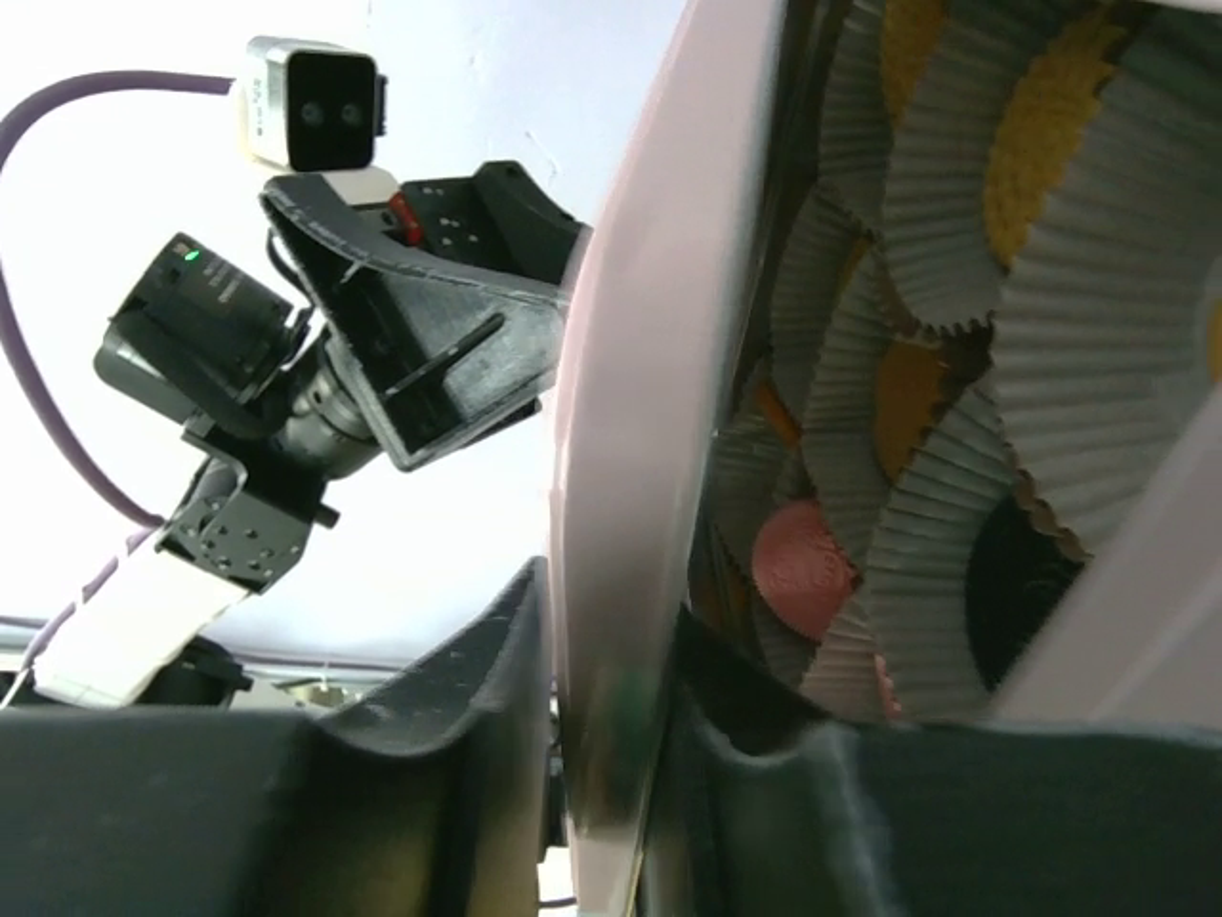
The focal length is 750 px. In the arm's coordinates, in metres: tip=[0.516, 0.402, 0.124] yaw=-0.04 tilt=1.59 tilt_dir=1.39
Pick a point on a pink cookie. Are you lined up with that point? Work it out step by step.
Pink cookie: pixel (799, 568)
Spot straight below the gripper: (909, 600)
Error right in the picture: about -0.039 m
Error up in the picture: about 0.040 m
Picture right, in the arm's axes = (cos(yaw), sin(yaw)) = (cos(-0.04), sin(-0.04)) = (0.999, -0.040)
Picture up, in the arm's axes = (-sin(yaw), cos(yaw)) = (0.040, 0.999)
Move = error right * picture right + error up * picture up = -0.039 * (0.999, -0.040) + 0.040 * (0.040, 0.999) = (-0.037, 0.042) m
Goal = tip + move = (0.516, 0.402) + (-0.037, 0.042) = (0.479, 0.444) m
Distance to move = sqrt((-0.037)^2 + 0.042^2) = 0.056 m
Lined up (within 0.02 m)? 0.056 >= 0.02, so no
